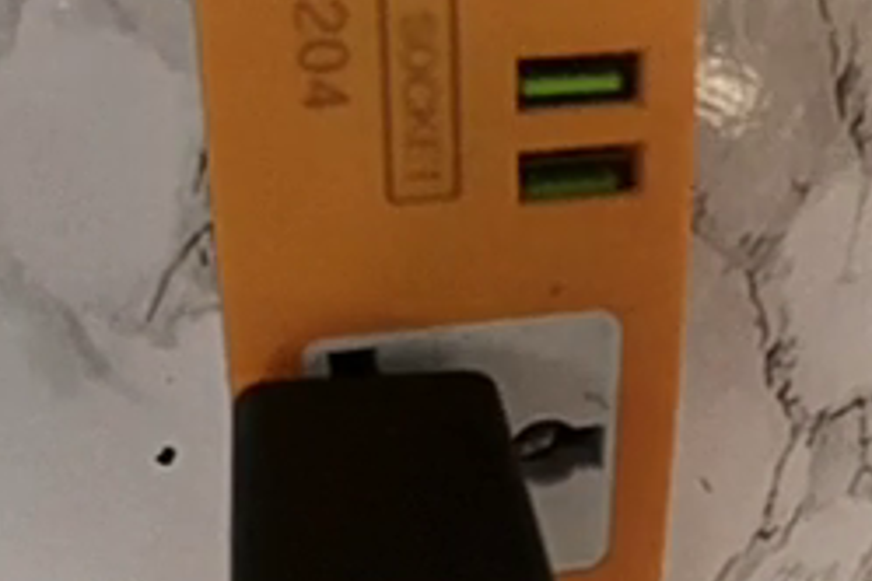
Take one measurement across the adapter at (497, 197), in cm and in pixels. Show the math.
Actual span ≈ 4.7 cm
Edges: (215, 197), (688, 197)
Apparent span = 688 - 215 = 473 px
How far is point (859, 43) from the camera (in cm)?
15.3
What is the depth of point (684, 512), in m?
0.173
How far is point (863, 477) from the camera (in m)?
0.177
